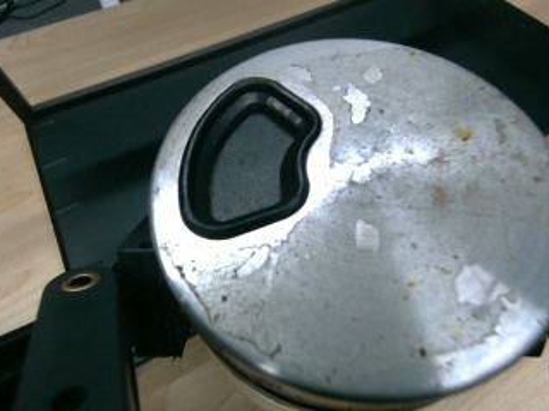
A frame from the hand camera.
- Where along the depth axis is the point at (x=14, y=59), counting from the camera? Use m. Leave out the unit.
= 0.336
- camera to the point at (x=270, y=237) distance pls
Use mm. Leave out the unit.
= 70
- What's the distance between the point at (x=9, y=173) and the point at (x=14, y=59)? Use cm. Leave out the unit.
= 13.5
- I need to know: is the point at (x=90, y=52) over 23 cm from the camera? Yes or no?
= yes
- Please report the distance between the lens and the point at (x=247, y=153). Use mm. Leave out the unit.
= 83
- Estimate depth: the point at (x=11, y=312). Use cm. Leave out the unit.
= 21.2
